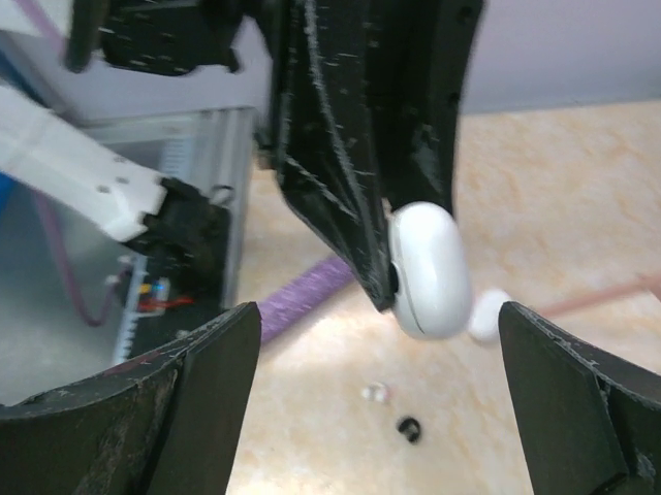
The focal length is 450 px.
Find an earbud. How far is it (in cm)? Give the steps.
Pixel: (429, 263)
Opposite edges: (428, 204), (434, 339)
Apparent size = sqrt((434 - 428)^2 + (339 - 204)^2) = 135 px
Physical size: about 5.2 cm
Distance = focal length * physical size / apparent size = 450 * 5.2 / 135 = 17.3 cm
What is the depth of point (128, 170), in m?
0.428
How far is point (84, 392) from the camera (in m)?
0.076
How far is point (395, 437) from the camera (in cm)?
46.3
